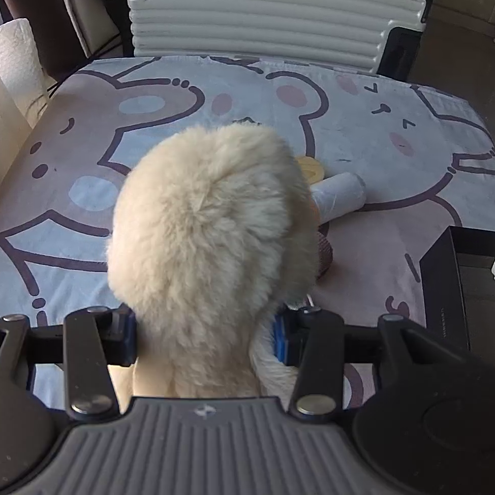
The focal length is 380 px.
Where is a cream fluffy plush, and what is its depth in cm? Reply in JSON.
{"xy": [214, 241], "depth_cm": 11.1}
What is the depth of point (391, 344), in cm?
7.9
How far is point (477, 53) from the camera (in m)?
1.046
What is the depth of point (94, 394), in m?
0.064
